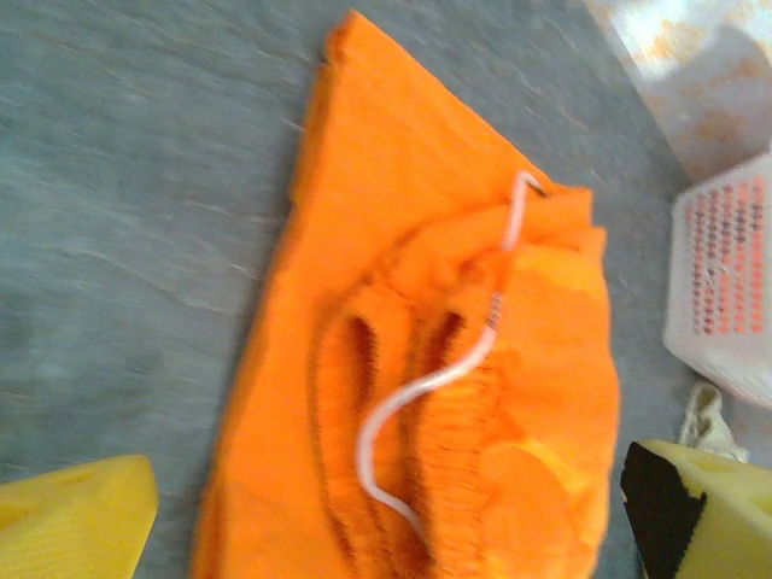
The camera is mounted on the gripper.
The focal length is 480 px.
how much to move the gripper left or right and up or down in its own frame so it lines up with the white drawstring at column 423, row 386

It's 0.02 m right and 0.06 m down.

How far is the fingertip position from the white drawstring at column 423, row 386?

0.12 m away.

